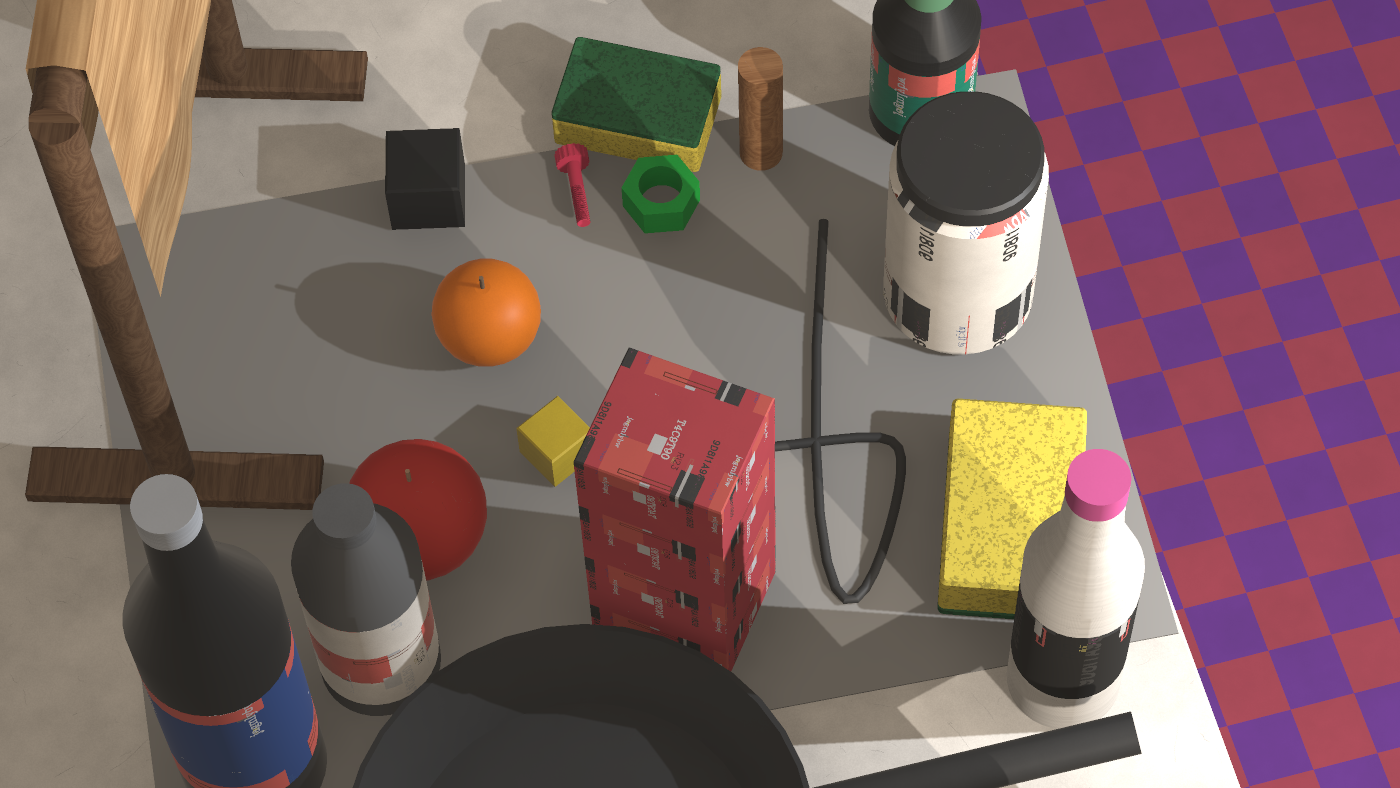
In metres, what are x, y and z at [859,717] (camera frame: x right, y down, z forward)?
(0.084, 0.170, 1.793)

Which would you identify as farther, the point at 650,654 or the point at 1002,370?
the point at 1002,370

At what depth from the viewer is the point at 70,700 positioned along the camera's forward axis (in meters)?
1.807

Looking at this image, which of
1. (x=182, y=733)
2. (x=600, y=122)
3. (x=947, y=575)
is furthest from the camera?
(x=600, y=122)

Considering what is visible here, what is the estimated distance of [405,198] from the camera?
1.911 metres

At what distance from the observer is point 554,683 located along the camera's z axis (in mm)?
1786

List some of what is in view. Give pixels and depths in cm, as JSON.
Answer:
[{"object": "jar", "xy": [964, 222], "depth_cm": 177.2}]

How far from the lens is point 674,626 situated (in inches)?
69.62

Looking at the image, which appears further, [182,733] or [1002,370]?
[1002,370]

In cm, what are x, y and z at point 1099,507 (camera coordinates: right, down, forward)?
(18.7, 5.3, 159.2)

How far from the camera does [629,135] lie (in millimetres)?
1939

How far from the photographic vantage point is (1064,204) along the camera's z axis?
2738 mm

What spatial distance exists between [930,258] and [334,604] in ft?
1.218

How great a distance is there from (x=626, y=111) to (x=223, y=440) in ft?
0.969

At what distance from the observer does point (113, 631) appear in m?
1.825

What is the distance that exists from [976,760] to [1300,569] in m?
0.923

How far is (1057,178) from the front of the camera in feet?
9.023

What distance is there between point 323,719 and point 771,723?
0.793 ft
